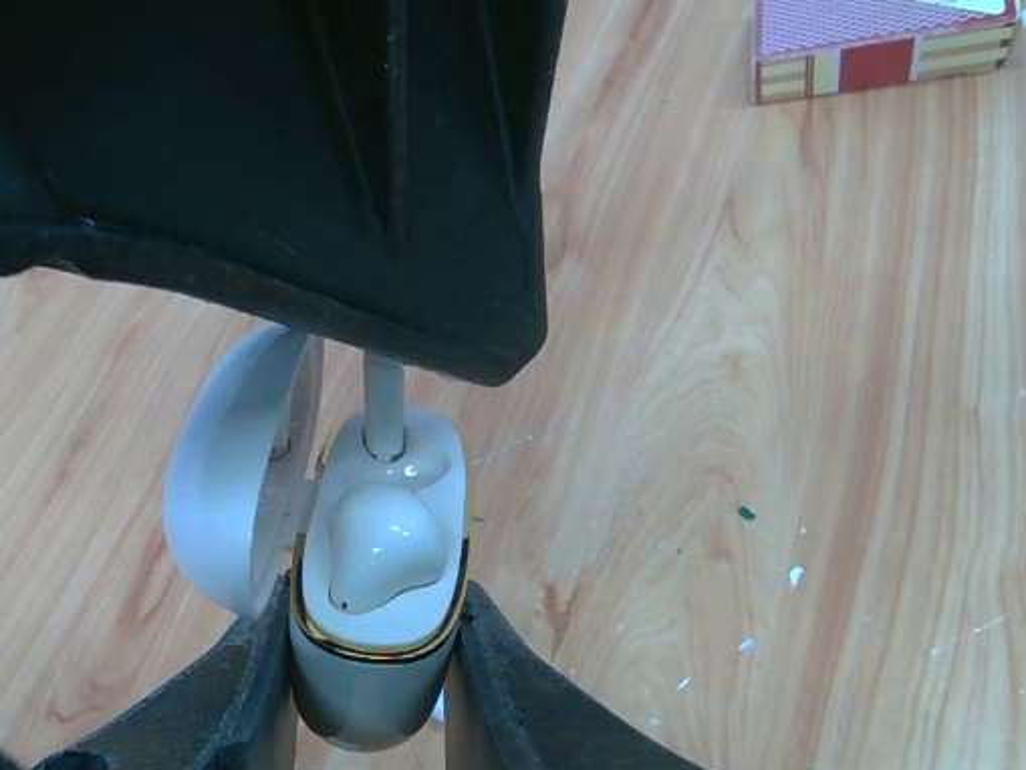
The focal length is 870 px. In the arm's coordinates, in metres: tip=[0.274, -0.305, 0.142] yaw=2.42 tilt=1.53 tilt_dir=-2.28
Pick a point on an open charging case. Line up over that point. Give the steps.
Open charging case: pixel (373, 702)
Where the gripper would land: (378, 593)
Offset right in the picture ≈ 0.010 m
Offset up in the picture ≈ -0.031 m
Picture right, in the arm's axes = (cos(yaw), sin(yaw)) = (cos(2.42), sin(2.42)) = (-0.751, 0.661)
Picture up, in the arm's axes = (-sin(yaw), cos(yaw)) = (-0.661, -0.751)
Move = offset right × picture right + offset up × picture up = 0.010 × (-0.751, 0.661) + (-0.031) × (-0.661, -0.751) = (0.013, 0.030) m
Goal = tip + move = (0.274, -0.305) + (0.013, 0.030) = (0.287, -0.275) m
Length of the move = √(0.013² + 0.030²) = 0.033 m
Lined up to begin with (within 0.02 m)? 0.033 ≥ 0.02, so no
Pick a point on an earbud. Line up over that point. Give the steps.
Earbud: pixel (383, 549)
Where the gripper would land: (378, 593)
Offset right in the picture ≈ 0.016 m
Offset up in the picture ≈ -0.017 m (measured in the arm's xy plane; from this camera angle, the point appears above the landing spot)
Picture right, in the arm's axes = (cos(yaw), sin(yaw)) = (cos(2.42), sin(2.42)) = (-0.751, 0.661)
Picture up, in the arm's axes = (-sin(yaw), cos(yaw)) = (-0.661, -0.751)
Move = offset right × picture right + offset up × picture up = 0.016 × (-0.751, 0.661) + (-0.017) × (-0.661, -0.751) = (-0.001, 0.023) m
Goal = tip + move = (0.274, -0.305) + (-0.001, 0.023) = (0.273, -0.282) m
Length of the move = √((-0.001)² + 0.023²) = 0.023 m
Lined up to begin with (within 0.02 m)? 0.023 ≥ 0.02, so no
